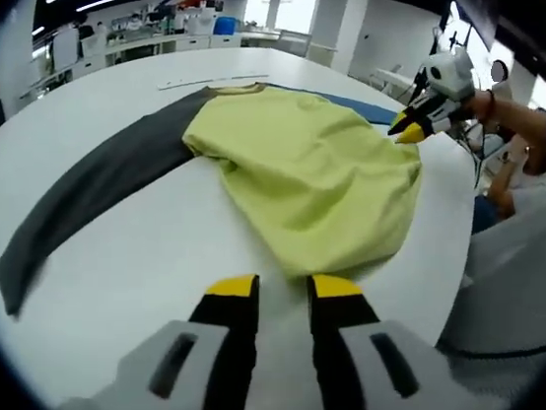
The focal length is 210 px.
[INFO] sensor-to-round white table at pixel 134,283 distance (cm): 11.7
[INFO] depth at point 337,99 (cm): 43.5
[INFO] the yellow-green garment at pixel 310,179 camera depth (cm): 18.2
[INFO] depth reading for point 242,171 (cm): 20.0
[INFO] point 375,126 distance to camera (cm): 36.5
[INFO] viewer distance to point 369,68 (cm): 384.9
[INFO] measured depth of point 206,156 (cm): 21.8
